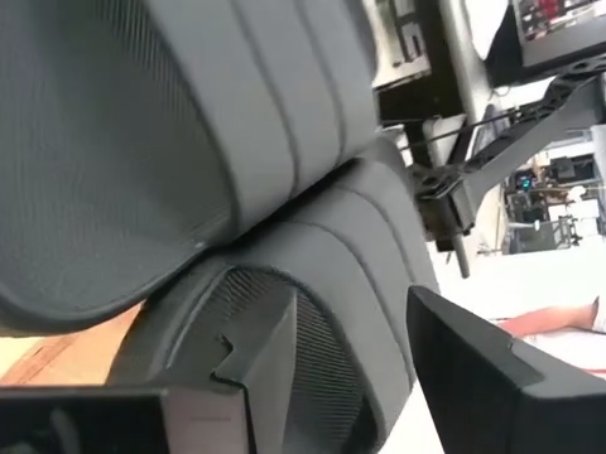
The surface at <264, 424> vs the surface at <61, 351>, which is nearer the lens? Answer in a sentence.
Of the surface at <264, 424> and the surface at <61, 351>, nearest the camera position is the surface at <264, 424>.
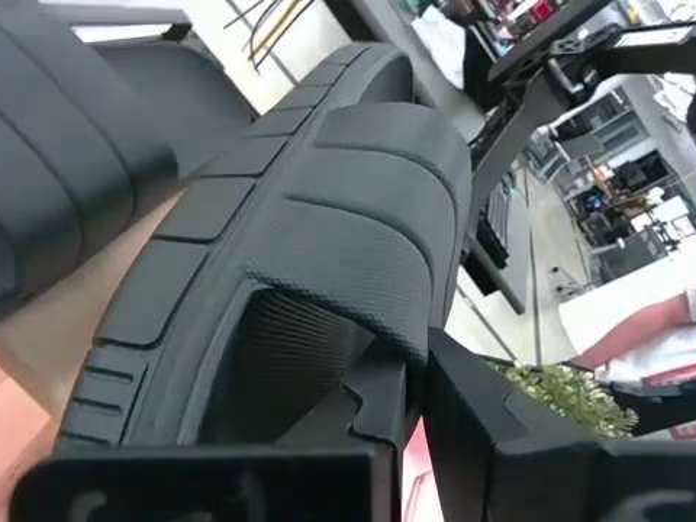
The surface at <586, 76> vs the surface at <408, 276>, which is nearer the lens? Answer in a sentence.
Of the surface at <586, 76> and the surface at <408, 276>, nearest the camera position is the surface at <408, 276>.
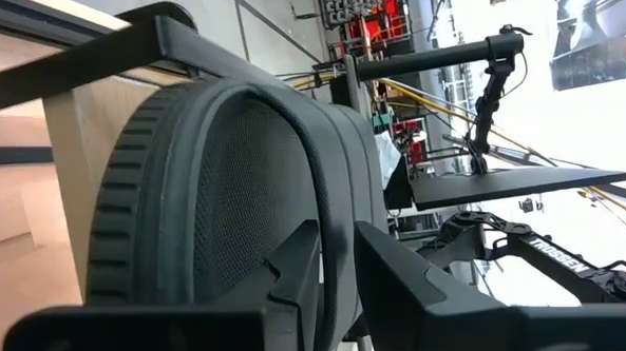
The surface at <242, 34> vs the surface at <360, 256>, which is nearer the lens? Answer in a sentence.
Of the surface at <242, 34> and the surface at <360, 256>, nearest the camera position is the surface at <360, 256>.
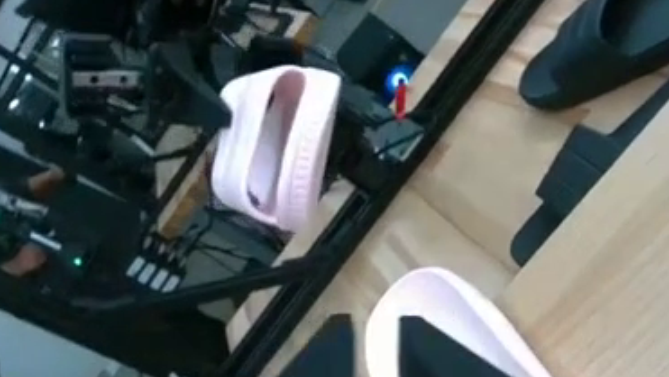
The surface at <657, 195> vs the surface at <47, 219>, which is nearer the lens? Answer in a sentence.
Of the surface at <657, 195> and the surface at <47, 219>, nearest the camera position is the surface at <657, 195>.
